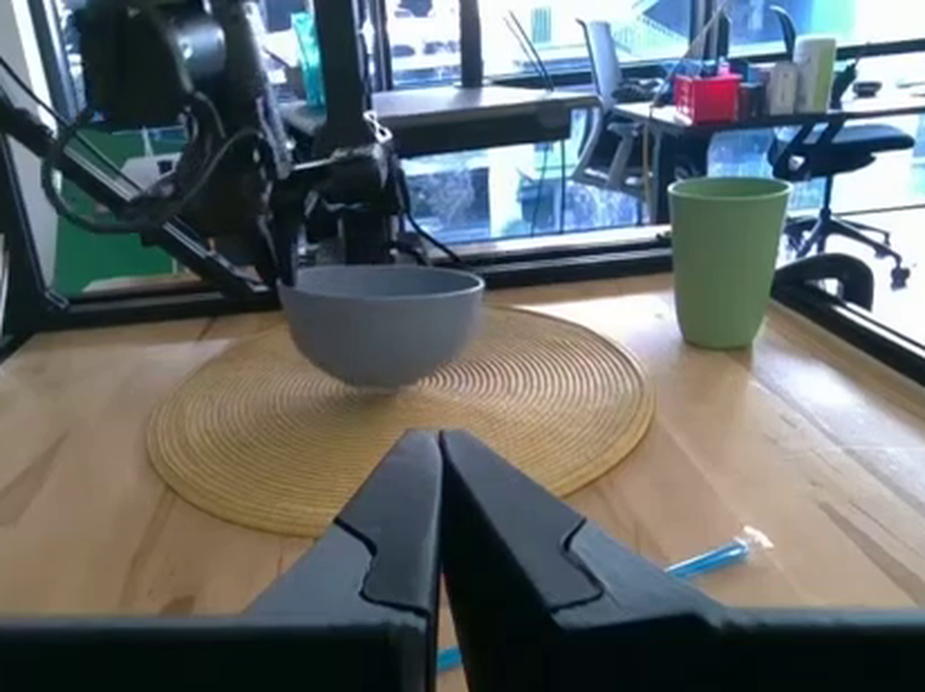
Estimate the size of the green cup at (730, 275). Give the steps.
True span ≈ 13.7 cm
Opposite edges: (730, 178), (730, 348)
Span in the image = 348 - 178 = 170 px
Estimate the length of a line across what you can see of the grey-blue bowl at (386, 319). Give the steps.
True span ≈ 12.6 cm
Opposite edges: (290, 326), (475, 326)
Span in the image = 475 - 290 = 185 px
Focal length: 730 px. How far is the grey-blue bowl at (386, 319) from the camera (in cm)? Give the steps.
Distance = focal length × true span / span in the image = 730 × 12.6 / 185 = 49.7 cm
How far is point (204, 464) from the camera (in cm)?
46.6
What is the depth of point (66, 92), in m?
3.382
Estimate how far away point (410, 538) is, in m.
0.071
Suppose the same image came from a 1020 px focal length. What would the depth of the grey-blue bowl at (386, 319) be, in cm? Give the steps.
Distance = focal length × true span / span in the image = 1020 × 12.6 / 185 = 69.5 cm
